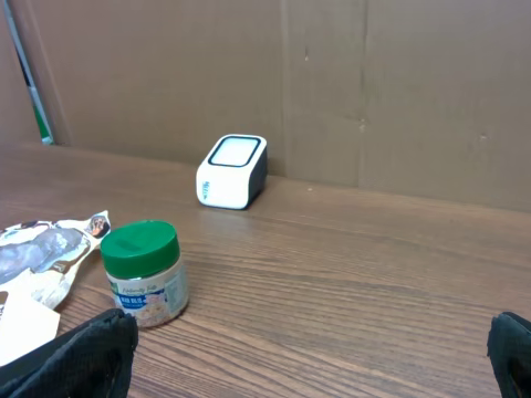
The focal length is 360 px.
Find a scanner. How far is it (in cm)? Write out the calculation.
Location: (232, 171)
Edges: (196, 171), (267, 171)
Apparent size = 267 − 196 = 71 px
Real size ≈ 11.7 cm
Distance from the camera = focal length × real size ÷ apparent size = 360 × 11.7 ÷ 71 = 59.3 cm
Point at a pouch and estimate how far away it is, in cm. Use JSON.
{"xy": [24, 271], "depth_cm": 36.6}
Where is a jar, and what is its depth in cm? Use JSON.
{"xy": [143, 273], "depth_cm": 31.2}
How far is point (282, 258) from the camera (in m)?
0.449
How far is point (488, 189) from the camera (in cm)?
58.0
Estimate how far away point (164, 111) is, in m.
0.768
